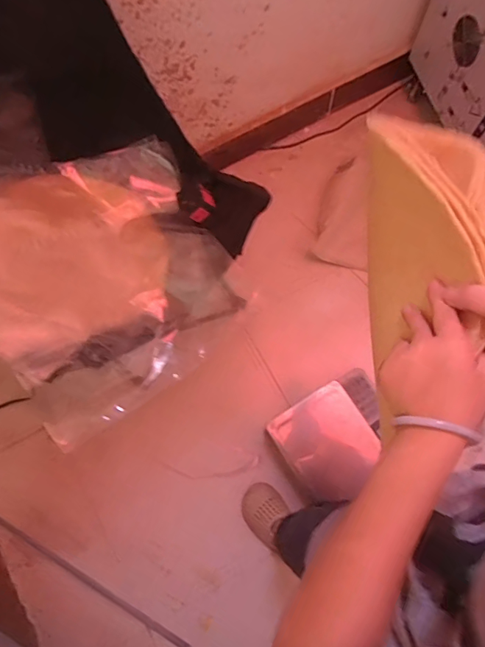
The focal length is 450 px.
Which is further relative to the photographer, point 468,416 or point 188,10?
point 188,10

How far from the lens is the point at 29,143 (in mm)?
921

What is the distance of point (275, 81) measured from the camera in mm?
1303

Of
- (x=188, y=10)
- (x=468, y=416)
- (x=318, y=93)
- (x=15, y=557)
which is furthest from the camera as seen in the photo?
(x=318, y=93)

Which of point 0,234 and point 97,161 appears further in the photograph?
point 97,161

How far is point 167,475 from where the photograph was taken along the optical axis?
1.21 m

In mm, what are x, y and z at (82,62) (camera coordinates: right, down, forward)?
(-289, -469, 839)

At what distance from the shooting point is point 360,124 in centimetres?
142.7

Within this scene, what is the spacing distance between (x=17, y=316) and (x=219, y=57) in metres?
0.79

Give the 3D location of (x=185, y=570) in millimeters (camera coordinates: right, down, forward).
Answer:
(-151, 652, 1154)

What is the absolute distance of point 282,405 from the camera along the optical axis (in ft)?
4.17

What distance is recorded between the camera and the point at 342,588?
12.21 inches

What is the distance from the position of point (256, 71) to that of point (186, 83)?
210 mm

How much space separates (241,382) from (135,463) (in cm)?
36.4

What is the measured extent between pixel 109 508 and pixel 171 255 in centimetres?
70.9

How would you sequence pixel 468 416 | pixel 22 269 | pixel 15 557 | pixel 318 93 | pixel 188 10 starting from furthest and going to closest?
pixel 318 93 → pixel 15 557 → pixel 188 10 → pixel 22 269 → pixel 468 416

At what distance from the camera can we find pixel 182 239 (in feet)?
3.20

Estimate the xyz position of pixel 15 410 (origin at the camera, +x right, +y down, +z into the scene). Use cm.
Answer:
(-66.2, 25.5, 130.1)

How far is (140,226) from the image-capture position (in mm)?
1018

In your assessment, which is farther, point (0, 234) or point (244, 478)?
point (244, 478)

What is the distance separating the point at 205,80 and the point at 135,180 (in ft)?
1.18

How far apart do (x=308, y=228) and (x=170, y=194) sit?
21.62 inches

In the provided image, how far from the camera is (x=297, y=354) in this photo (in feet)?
4.35
